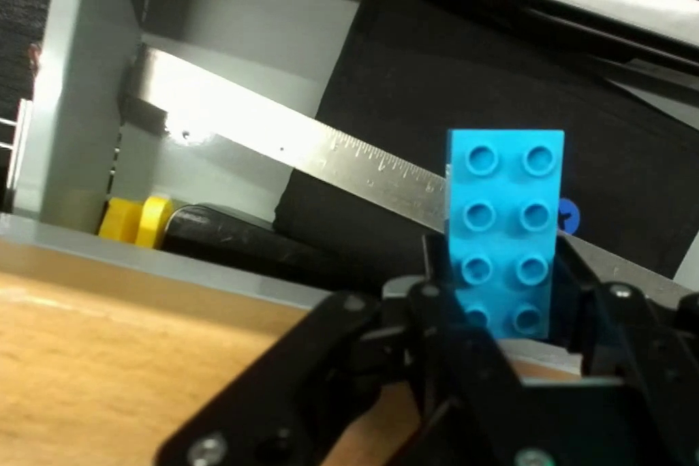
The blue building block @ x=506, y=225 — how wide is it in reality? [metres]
Around 0.034 metres across.
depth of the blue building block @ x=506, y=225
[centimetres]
15.2 centimetres.
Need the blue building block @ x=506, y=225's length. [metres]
I make the blue building block @ x=506, y=225 about 0.064 metres.
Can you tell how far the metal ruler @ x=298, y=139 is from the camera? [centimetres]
It's about 24.3 centimetres away.
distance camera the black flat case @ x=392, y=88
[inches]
It's roughly 10.3 inches from the lens.
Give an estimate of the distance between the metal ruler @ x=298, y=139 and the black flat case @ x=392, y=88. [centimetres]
Straight line: 5.8 centimetres.
